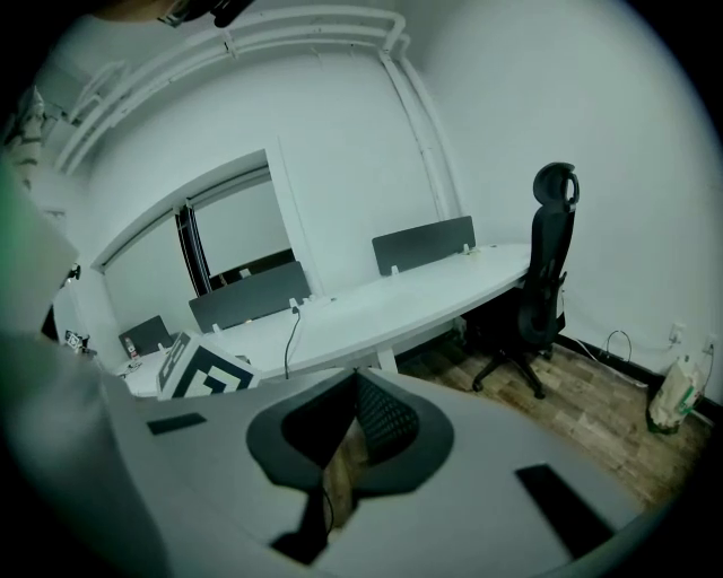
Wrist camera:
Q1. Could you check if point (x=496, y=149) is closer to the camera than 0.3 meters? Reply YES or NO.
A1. NO

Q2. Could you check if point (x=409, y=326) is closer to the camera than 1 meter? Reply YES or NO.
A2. YES

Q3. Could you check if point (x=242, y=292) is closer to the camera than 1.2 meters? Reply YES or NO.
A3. YES

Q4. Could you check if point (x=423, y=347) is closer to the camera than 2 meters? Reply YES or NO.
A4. YES

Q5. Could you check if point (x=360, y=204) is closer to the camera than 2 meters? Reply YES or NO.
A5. YES

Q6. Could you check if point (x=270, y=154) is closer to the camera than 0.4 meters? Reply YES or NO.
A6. NO

